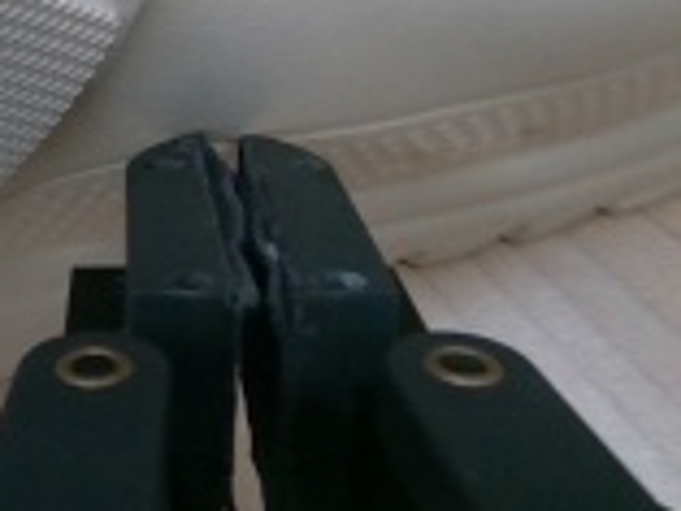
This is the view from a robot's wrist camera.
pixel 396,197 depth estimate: 122 millimeters
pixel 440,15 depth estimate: 115 millimeters
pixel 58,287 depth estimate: 118 millimeters
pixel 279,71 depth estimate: 93 millimeters
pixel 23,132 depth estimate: 81 millimeters
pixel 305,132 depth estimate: 104 millimeters
